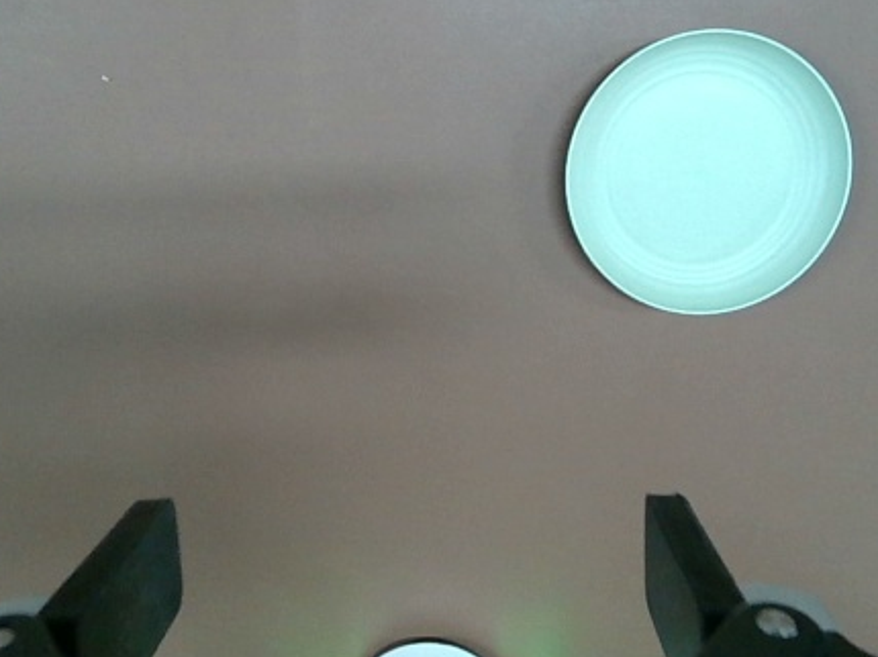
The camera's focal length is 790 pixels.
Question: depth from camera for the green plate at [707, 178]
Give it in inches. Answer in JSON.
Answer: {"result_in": 24.8}

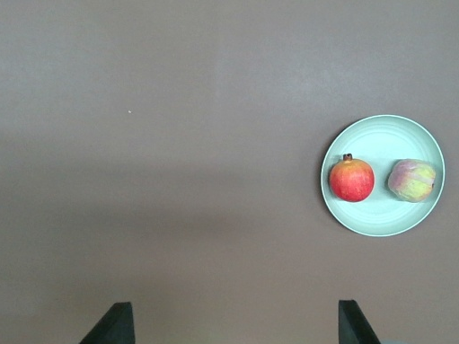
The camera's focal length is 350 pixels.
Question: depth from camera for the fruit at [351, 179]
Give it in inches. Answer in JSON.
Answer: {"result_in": 23.0}

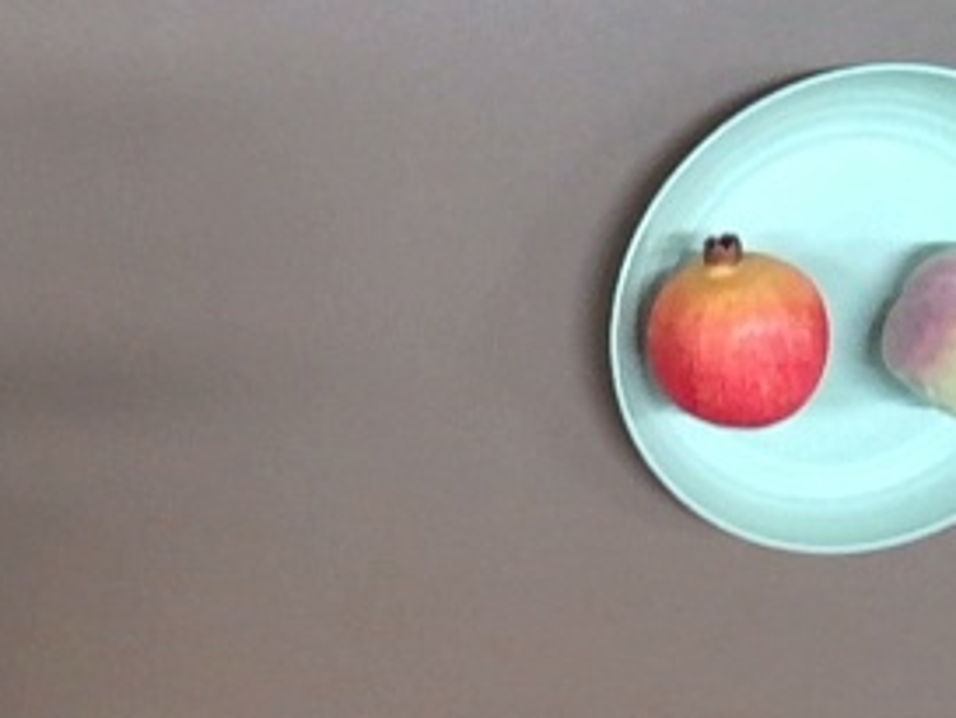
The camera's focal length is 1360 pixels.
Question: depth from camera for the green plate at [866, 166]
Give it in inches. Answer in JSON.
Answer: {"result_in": 23.5}

